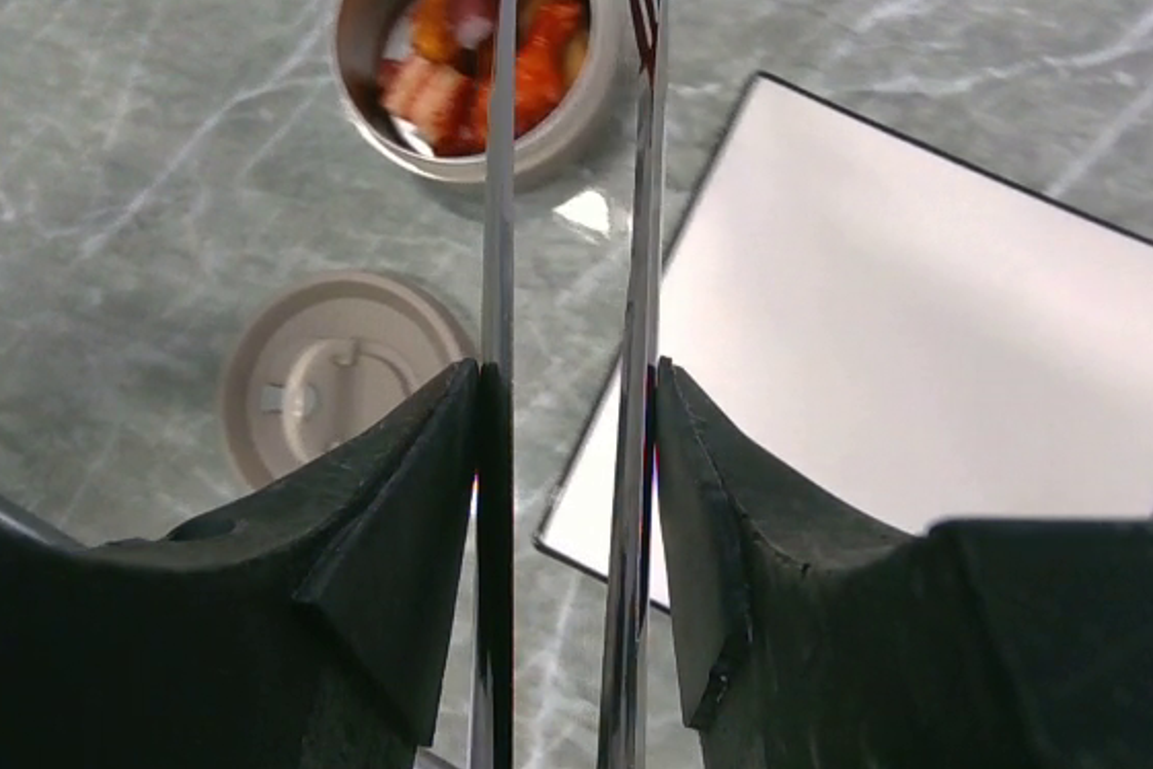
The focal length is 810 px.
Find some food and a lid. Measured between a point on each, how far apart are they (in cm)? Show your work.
Food: pixel (438, 87), depth ~ 33.0 cm
Lid: pixel (346, 344), depth ~ 34.7 cm
Gap in the image plane ~ 11.5 cm
Depth gap = 34.7 - 33.0 = 1.7 cm
Distance = sqrt(gap in the image plane**2 + depth gap**2) = sqrt(11.5**2 + 1.7**2) = 11.6 cm
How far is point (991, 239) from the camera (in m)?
0.322
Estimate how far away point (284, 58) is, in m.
0.383
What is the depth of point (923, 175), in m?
0.325
